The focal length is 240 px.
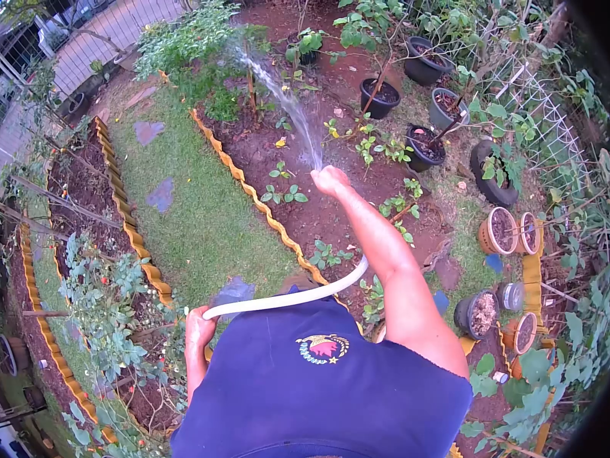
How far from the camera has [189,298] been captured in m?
1.39

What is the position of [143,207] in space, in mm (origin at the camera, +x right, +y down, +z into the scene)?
(-1247, -162, 1499)

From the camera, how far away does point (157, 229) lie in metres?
1.46

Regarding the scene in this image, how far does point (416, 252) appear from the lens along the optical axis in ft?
4.98

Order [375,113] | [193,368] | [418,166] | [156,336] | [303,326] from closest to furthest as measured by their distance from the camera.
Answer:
[303,326]
[193,368]
[156,336]
[418,166]
[375,113]

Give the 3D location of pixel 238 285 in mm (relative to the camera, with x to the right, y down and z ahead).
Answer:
(-424, 365, 1444)

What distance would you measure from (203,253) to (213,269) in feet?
0.43

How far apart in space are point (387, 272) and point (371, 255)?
0.05 m

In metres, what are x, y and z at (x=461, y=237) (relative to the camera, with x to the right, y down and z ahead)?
(1.368, 0.080, 1.702)

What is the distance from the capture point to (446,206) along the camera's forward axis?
5.935ft

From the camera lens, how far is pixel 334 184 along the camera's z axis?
1.775 ft

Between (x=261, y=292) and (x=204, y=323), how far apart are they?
994mm

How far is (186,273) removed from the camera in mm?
1425

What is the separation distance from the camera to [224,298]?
56.03 inches

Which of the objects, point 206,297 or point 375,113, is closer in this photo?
point 206,297

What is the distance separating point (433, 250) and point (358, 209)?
134.0cm

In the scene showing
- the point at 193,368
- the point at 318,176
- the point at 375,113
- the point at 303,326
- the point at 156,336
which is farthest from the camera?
the point at 375,113

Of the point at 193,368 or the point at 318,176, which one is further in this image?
the point at 318,176

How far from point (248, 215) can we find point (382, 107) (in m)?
1.54

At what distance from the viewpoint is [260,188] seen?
5.006 ft

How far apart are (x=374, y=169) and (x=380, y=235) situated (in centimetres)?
135.8

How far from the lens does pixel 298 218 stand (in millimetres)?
1517

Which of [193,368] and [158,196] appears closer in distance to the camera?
[193,368]
